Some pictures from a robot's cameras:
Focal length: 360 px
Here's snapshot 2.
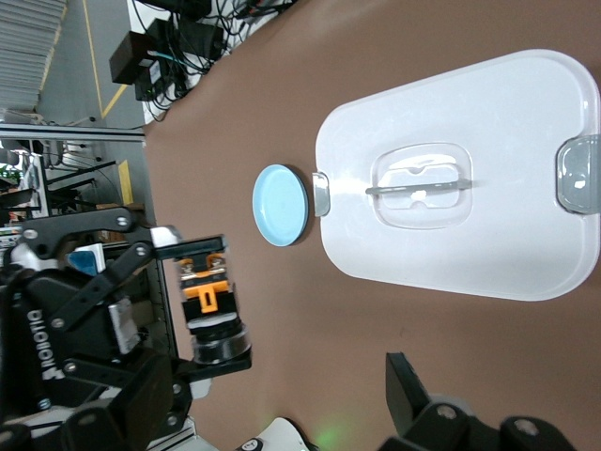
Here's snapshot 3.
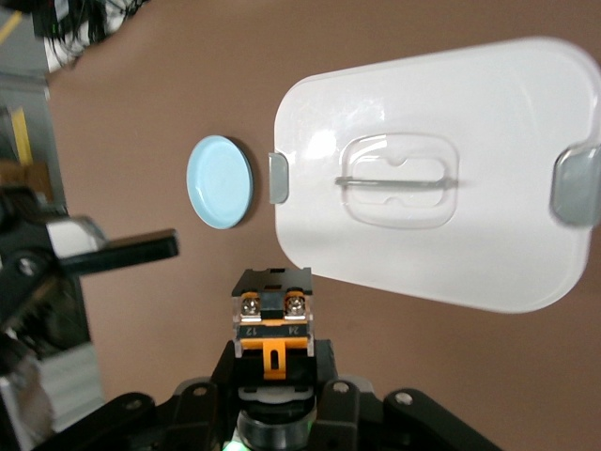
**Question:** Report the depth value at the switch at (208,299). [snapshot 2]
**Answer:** 171 mm

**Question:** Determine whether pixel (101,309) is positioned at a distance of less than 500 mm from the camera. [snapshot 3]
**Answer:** no

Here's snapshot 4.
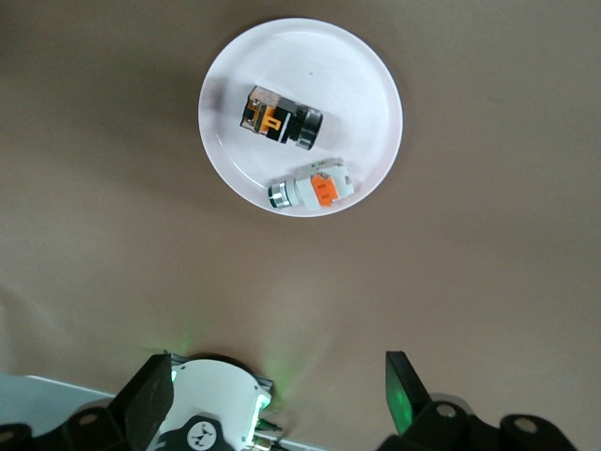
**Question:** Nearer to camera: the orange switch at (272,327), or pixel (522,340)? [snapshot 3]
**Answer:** the orange switch at (272,327)

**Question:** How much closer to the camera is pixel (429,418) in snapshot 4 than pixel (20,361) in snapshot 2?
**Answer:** 80 mm

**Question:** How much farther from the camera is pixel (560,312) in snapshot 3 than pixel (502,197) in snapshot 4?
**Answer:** 70 mm

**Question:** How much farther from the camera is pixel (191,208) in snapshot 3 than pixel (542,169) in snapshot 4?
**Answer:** 459 mm

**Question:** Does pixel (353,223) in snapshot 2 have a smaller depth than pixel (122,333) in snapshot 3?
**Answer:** yes

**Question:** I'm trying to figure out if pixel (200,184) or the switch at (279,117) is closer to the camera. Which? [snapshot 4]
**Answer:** the switch at (279,117)

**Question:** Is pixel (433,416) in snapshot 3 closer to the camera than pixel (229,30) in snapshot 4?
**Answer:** yes

